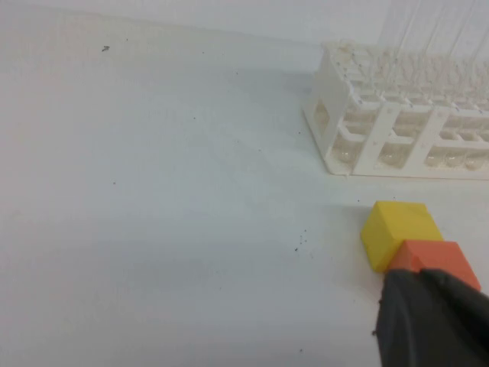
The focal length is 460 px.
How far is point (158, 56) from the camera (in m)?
0.525
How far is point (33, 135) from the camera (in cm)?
37.6
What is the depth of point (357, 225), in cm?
34.0
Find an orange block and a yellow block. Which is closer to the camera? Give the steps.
Orange block: pixel (416, 255), depth ≈ 26.4 cm
Yellow block: pixel (394, 222), depth ≈ 29.5 cm
Depths: 26.4 < 29.5
Answer: orange block
